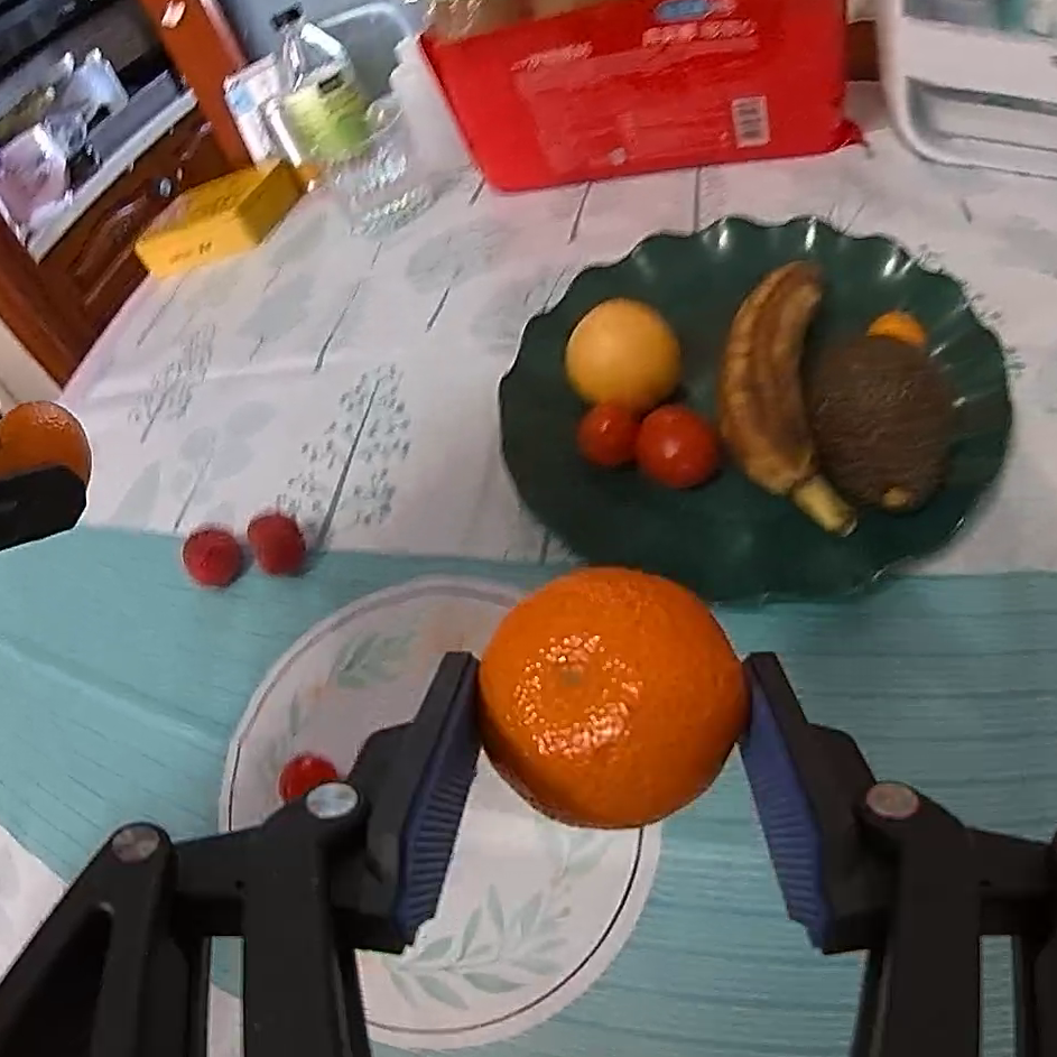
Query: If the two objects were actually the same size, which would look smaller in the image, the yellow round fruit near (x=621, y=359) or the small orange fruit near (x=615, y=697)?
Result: The yellow round fruit
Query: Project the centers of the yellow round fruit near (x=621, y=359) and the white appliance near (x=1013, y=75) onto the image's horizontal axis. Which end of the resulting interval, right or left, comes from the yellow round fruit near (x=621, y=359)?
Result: Left
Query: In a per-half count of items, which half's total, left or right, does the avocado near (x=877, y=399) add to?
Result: Right
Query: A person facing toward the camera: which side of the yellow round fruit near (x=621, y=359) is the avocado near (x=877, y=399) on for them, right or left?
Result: Left
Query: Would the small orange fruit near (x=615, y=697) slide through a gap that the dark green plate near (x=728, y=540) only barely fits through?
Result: Yes
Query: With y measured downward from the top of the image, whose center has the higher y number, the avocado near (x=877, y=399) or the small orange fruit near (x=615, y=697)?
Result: The small orange fruit
